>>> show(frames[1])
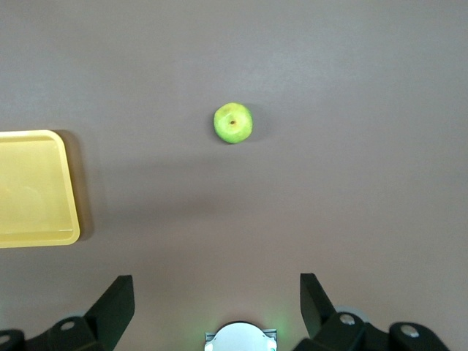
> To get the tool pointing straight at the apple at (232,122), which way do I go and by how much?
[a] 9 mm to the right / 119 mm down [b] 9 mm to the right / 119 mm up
b
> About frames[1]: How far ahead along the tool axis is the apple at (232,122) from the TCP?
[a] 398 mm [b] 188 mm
a
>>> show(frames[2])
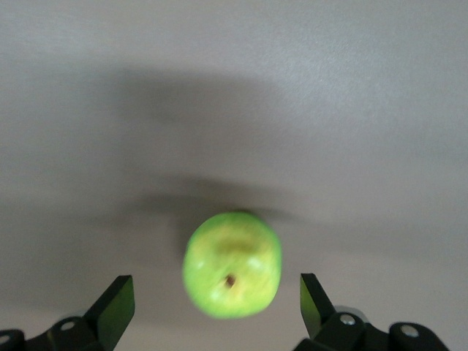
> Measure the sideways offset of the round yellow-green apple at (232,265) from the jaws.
9 mm to the right.
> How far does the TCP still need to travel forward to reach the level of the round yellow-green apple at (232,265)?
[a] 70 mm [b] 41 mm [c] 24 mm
b
